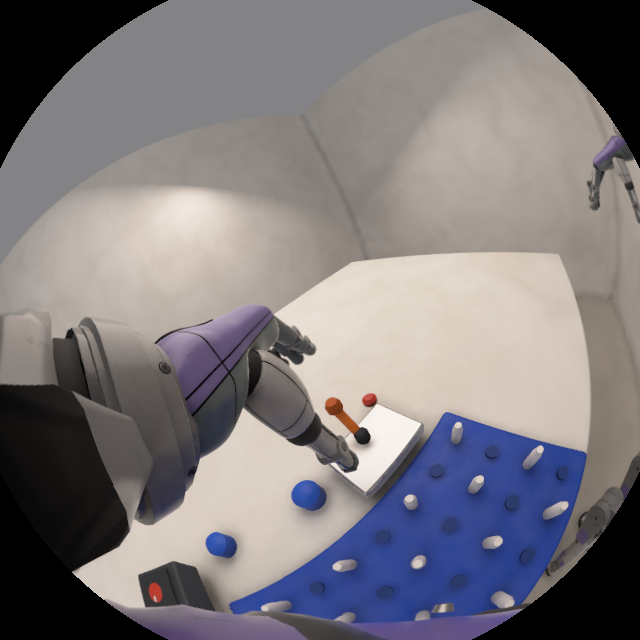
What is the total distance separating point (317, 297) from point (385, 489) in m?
0.952

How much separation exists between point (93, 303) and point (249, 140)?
2131mm

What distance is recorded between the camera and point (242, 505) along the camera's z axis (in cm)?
27.8

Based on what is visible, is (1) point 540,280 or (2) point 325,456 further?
(1) point 540,280

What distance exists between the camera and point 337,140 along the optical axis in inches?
72.56

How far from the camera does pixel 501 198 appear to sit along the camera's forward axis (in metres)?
1.097

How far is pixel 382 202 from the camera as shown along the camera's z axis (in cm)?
203.7

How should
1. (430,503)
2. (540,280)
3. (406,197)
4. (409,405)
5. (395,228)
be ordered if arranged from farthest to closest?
(395,228), (406,197), (540,280), (409,405), (430,503)

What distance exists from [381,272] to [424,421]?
0.852 metres

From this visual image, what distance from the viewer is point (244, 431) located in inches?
18.34

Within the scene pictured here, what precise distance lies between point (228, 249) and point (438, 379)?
6.058 feet

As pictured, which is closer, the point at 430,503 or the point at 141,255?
the point at 430,503

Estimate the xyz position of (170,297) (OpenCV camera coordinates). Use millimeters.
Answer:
(-1232, -185, 1453)

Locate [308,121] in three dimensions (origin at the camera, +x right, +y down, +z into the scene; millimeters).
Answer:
(-145, -2499, 1859)

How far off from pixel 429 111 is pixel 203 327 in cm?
224.4

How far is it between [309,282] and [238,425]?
1874mm

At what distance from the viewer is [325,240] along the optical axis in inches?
90.28

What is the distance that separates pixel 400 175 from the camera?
1.677 meters

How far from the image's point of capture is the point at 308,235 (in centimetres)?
215.8

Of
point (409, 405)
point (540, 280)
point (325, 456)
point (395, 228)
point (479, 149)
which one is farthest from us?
point (395, 228)

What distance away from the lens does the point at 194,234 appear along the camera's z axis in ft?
4.912

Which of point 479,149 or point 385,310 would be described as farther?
point 479,149

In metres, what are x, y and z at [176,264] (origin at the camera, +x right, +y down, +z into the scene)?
(-1.187, -0.459, 1.448)
